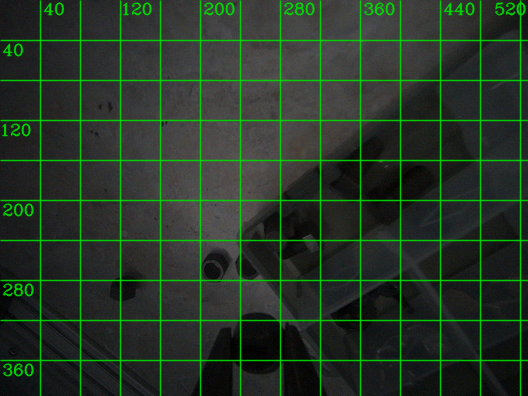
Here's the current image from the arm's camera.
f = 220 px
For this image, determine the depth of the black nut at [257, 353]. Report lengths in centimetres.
8.8cm.

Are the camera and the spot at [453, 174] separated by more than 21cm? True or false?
False.

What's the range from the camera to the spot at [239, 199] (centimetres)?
18.6cm.

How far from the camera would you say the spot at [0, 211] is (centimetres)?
22.0cm.

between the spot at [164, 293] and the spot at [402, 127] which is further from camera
The spot at [164, 293].

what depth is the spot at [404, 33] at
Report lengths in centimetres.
15.2cm.

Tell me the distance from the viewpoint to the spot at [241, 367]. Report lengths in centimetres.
8.7cm.

